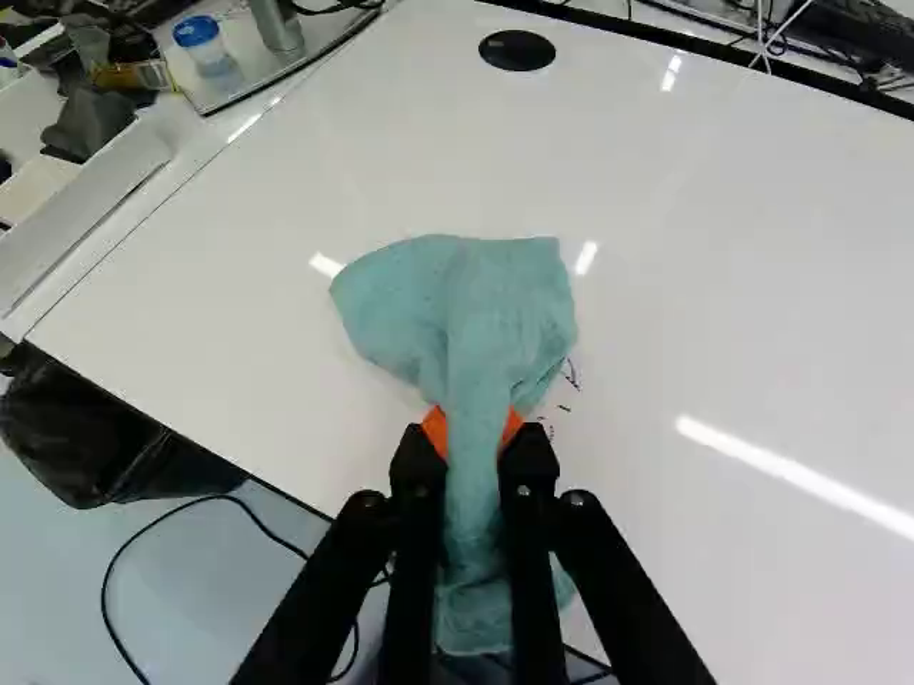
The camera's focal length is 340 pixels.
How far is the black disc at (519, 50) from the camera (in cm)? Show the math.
Actual size ~ 8.8 cm
Edge pixels: (479, 50), (554, 50)
Size in the image = 554 - 479 = 75 px
Depth = focal length * actual size / size in the image = 340 * 8.8 / 75 = 39.9 cm
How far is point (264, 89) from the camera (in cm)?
43.8
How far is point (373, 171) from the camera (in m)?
0.306
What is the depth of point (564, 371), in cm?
22.6
